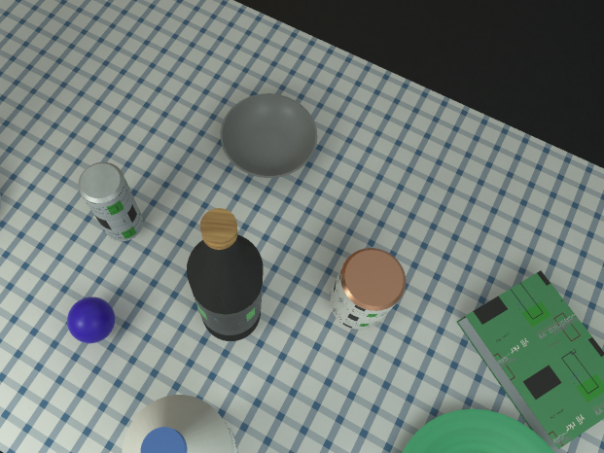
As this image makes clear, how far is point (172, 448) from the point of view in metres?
0.387

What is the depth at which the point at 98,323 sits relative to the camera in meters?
0.670

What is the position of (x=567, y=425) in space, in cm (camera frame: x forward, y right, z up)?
(68.9, 30.5, -22.9)

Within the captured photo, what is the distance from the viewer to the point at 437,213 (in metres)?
0.815

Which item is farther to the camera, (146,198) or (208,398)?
(146,198)

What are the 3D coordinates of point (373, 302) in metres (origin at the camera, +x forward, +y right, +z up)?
(0.646, 0.078, -0.085)

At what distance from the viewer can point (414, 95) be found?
885mm

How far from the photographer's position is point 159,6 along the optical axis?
2.998 ft

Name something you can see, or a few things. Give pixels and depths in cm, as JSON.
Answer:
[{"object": "bowl", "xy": [268, 135], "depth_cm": 83.6}, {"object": "book", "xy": [546, 361], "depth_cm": 71.5}, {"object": "can", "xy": [367, 288], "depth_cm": 65.1}, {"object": "ball", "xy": [90, 320], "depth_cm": 66.6}]

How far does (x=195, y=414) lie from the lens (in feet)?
1.471

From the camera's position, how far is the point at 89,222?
0.769 metres

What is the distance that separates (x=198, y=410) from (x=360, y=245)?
38.8cm

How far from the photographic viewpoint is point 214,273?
0.521m

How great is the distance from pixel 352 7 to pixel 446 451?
61.43 inches

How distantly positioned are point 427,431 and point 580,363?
0.203m

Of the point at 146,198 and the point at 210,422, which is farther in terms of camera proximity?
the point at 146,198

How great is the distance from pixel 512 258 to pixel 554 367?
6.07 inches
